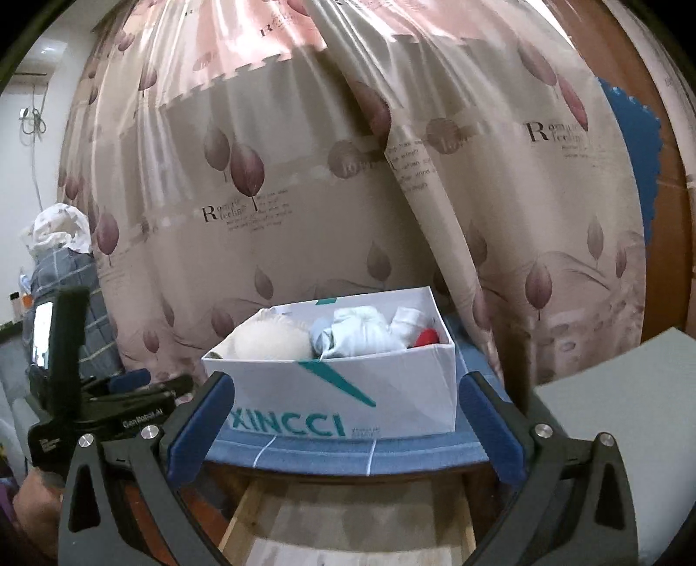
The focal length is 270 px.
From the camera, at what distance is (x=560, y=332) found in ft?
1.335

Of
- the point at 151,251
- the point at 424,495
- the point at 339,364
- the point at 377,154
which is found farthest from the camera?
the point at 151,251

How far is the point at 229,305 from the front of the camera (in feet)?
2.164

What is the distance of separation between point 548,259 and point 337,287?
460 mm

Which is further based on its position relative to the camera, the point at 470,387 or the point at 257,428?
the point at 257,428

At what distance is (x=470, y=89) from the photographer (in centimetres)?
34.7

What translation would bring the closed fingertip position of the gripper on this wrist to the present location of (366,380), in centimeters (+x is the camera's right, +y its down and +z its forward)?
(1.8, 4.4, 11.7)

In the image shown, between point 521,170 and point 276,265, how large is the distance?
0.566m

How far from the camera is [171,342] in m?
0.628

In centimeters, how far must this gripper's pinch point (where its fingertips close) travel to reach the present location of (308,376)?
14.1

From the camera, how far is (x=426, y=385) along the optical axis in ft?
0.790

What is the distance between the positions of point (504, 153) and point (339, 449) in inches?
20.61

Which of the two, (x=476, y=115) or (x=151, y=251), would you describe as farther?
(x=151, y=251)

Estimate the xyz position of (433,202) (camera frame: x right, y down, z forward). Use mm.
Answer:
(128, -138, 364)

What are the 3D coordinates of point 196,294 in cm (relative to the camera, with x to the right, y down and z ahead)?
(-39.2, -0.4, 62.0)

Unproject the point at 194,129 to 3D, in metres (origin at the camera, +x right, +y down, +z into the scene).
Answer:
(-0.389, -0.425, 0.503)

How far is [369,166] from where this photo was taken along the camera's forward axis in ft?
1.569

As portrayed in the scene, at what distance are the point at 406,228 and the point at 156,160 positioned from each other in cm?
67.4

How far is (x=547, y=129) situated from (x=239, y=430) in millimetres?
717

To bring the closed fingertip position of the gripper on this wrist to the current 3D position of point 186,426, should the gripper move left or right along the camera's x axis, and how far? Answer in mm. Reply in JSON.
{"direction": "left", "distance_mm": 54}

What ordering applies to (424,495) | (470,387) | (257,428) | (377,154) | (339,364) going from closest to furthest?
(470,387) < (339,364) < (257,428) < (424,495) < (377,154)

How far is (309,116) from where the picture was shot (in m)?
0.461

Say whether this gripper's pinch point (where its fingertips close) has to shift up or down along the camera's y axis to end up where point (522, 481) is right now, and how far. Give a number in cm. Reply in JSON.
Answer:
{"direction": "down", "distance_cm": 1.8}

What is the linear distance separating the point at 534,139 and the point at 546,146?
1.01 inches

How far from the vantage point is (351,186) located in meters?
0.506

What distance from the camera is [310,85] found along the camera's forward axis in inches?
16.96

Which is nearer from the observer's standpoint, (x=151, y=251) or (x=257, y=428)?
(x=257, y=428)
